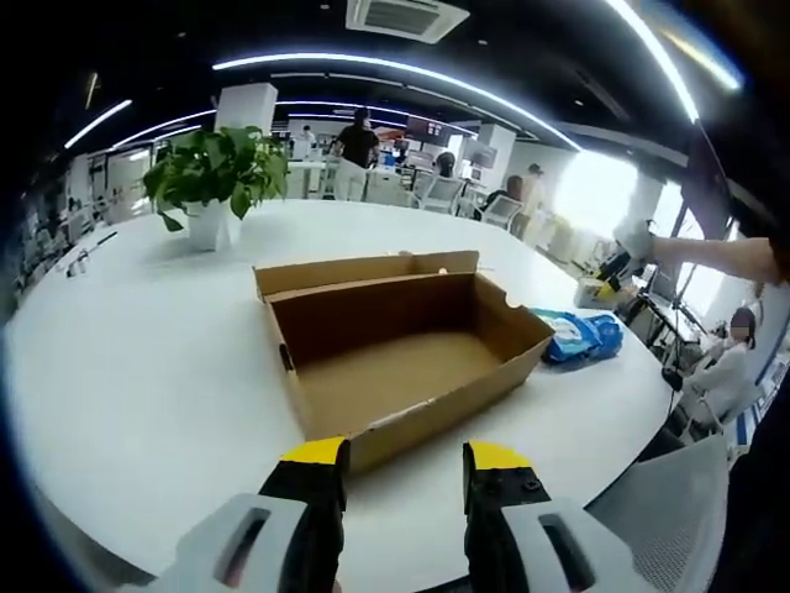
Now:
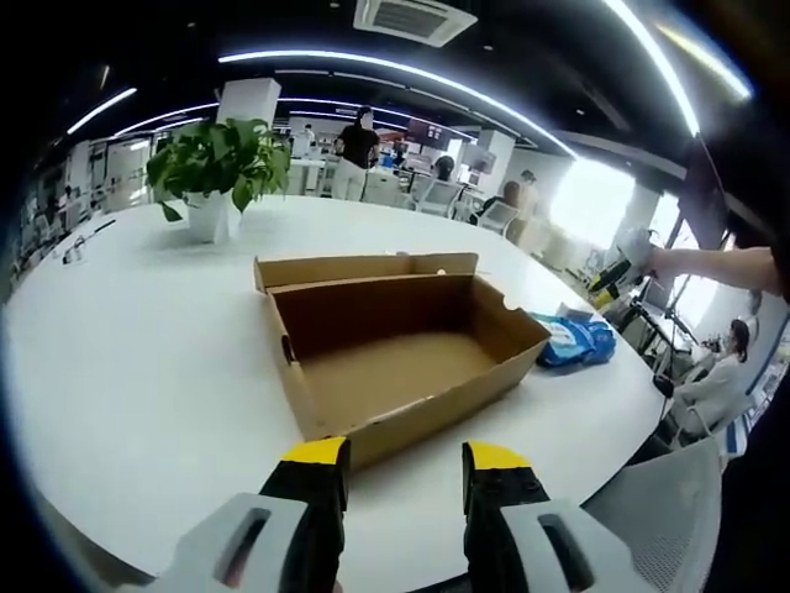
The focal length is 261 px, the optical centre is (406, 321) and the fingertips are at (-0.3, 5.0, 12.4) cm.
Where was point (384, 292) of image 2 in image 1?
[385, 294]
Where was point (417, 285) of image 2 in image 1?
[418, 286]
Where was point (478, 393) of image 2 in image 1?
[482, 393]
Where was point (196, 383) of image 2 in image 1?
[199, 391]
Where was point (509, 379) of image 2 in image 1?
[513, 378]
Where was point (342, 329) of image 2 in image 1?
[341, 334]
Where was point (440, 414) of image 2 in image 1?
[443, 415]
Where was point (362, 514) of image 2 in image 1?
[361, 515]
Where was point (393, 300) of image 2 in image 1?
[391, 304]
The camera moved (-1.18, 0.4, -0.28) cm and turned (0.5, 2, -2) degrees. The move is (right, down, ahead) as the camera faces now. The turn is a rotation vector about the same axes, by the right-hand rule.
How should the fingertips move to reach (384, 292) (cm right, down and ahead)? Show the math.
In image 1: (385, 294)
Lens distortion: small
Corrected for the turn = (385, 294) rotated by (-0.5, -2, 2) degrees = (377, 295)
Disparity in x = 377 − 384 = -7 px, too small to triangulate
Depth by eye ≈ 30.7 cm
Right of the camera = (x − centre x) × depth / focal length = (384 − 406) × 30.7 / 261 = -2.6 cm
Down from the camera = (y − centre y) × depth / focal length = (292 − 321) × 30.7 / 261 = -3.4 cm
Offset = (right, down, depth) − fingertips = (-2.6, -3.4, 30.7) − (-0.3, 5.0, 12.4) = (-2.3, -8.4, 18.3) cm
Between the fingers? no
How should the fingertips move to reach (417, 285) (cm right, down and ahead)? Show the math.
In image 1: (418, 286)
Lens distortion: small
Corrected for the turn = (418, 286) rotated by (-0.5, -2, 2) degrees = (410, 289)
Disparity in x = 410 − 417 = -7 px, too small to triangulate
Depth by eye ≈ 33.2 cm
Right of the camera = (x − centre x) × depth / focal length = (417 − 406) × 33.2 / 261 = 1.4 cm
Down from the camera = (y − centre y) × depth / focal length = (285 − 321) × 33.2 / 261 = -4.6 cm
Offset = (right, down, depth) − fingertips = (1.4, -4.6, 33.2) − (-0.3, 5.0, 12.4) = (1.7, -9.6, 20.8) cm
Between the fingers? no
